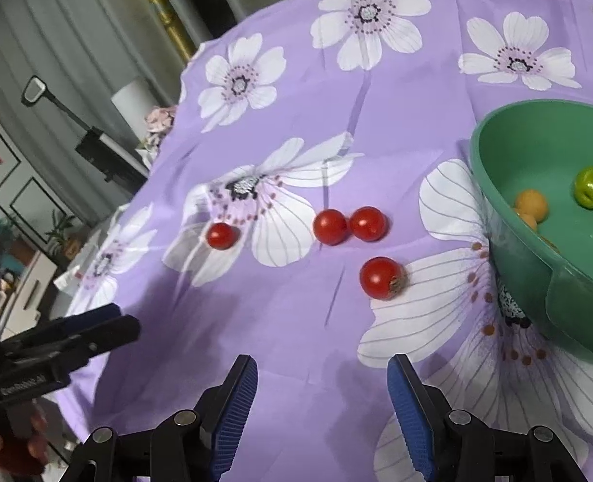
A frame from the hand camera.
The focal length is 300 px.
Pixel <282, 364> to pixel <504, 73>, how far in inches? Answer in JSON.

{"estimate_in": 21.5}

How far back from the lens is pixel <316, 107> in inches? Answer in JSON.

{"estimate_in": 18.4}

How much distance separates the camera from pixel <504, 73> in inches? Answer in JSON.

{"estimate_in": 14.0}

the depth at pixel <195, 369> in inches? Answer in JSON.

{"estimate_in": 8.3}

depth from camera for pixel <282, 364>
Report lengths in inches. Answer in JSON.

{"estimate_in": 7.3}

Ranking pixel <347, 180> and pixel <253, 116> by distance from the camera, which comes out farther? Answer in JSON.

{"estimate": "pixel <253, 116>"}

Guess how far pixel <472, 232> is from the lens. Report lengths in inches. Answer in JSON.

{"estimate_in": 6.1}

